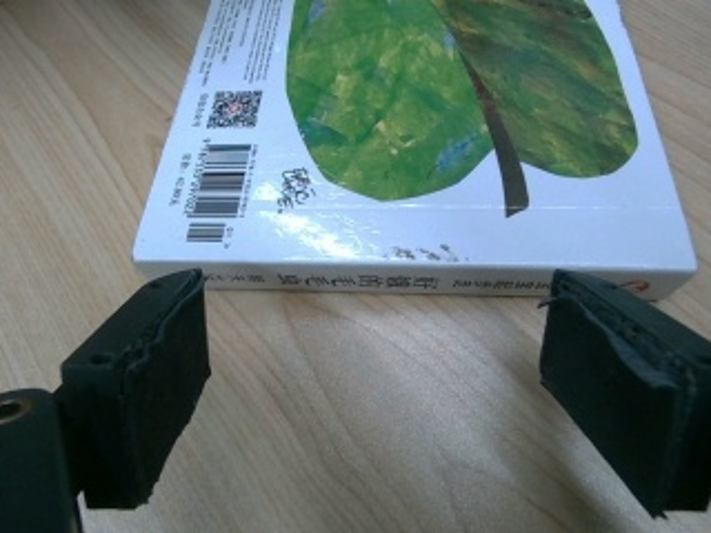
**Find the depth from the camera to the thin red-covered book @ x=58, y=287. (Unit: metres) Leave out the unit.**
Not in frame

